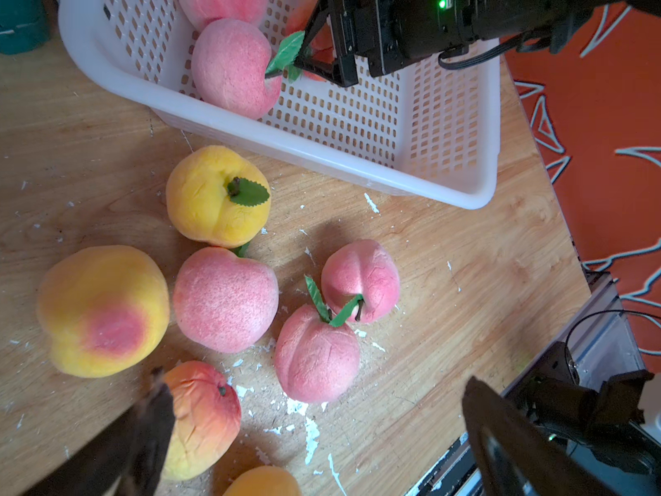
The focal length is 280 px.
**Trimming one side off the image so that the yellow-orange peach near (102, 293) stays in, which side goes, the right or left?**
right

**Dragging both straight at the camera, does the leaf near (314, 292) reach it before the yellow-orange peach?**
no

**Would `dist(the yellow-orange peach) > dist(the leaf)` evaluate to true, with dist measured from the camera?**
no

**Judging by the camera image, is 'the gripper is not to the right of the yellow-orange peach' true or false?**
false

